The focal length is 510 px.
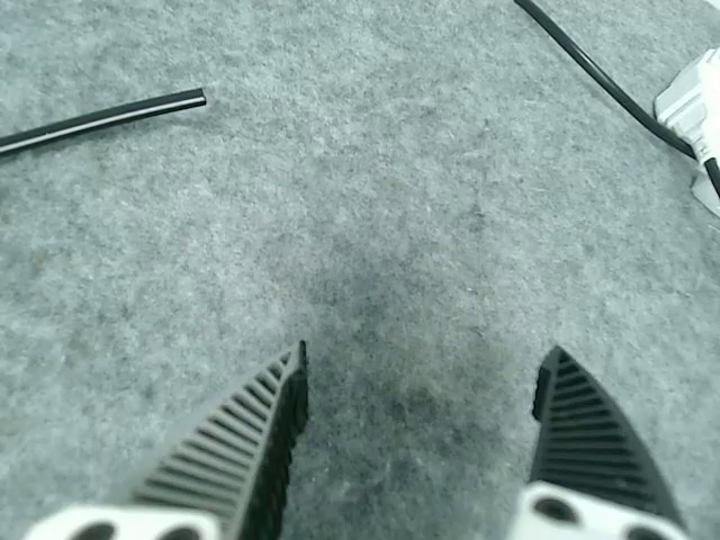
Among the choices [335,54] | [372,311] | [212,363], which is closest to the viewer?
[212,363]

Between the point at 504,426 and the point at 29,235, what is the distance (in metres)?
0.156

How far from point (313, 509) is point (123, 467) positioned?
0.168ft

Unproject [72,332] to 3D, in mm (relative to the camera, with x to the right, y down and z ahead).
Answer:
(-75, 16, 134)

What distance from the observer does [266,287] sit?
15.8 cm

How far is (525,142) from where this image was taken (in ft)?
0.748

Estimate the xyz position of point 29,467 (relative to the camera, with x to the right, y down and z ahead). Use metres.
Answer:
(-0.078, 0.047, 0.121)

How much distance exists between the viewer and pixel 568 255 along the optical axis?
0.696ft

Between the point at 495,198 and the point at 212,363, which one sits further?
the point at 495,198

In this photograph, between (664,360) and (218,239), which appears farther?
(664,360)

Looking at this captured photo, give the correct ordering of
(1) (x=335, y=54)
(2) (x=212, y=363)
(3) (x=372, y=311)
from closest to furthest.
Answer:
1. (2) (x=212, y=363)
2. (3) (x=372, y=311)
3. (1) (x=335, y=54)

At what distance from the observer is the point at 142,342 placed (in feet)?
0.458

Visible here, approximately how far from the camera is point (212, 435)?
89 millimetres

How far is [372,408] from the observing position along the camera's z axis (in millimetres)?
158

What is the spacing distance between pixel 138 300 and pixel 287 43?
0.377ft

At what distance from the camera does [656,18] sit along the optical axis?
0.312 metres

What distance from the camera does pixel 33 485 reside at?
0.120 m

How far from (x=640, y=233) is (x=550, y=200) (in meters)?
0.051

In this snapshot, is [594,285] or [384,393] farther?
[594,285]

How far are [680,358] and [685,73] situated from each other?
0.506ft

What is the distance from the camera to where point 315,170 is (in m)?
0.179

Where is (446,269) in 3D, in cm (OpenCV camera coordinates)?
(3.2, -0.1, 18.5)

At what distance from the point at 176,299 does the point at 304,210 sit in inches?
2.02
